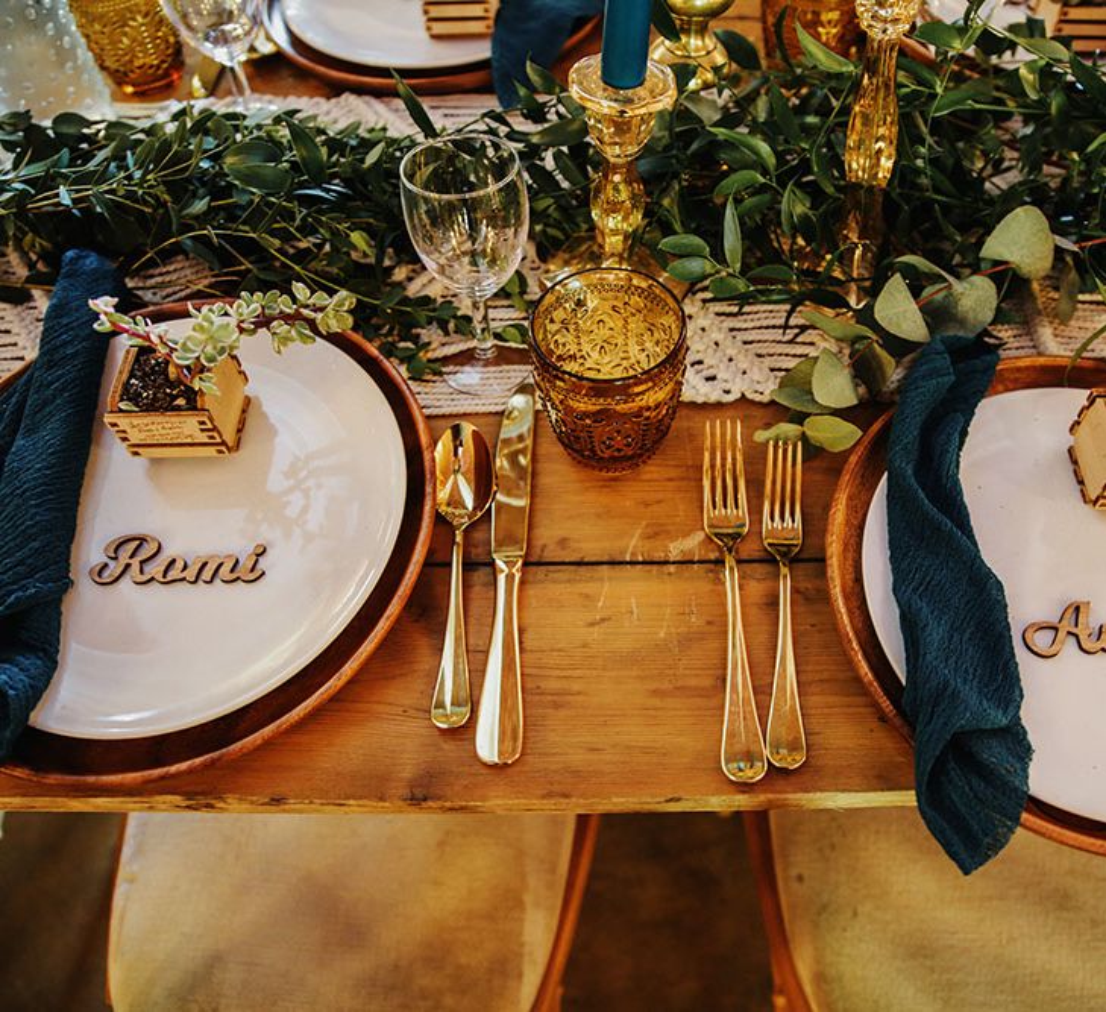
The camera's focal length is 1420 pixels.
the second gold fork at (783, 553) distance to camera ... 31.8 inches
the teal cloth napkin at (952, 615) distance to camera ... 28.7 inches
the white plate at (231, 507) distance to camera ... 32.2 inches
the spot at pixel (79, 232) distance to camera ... 37.6 inches
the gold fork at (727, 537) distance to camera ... 32.1 inches
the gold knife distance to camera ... 31.7 inches
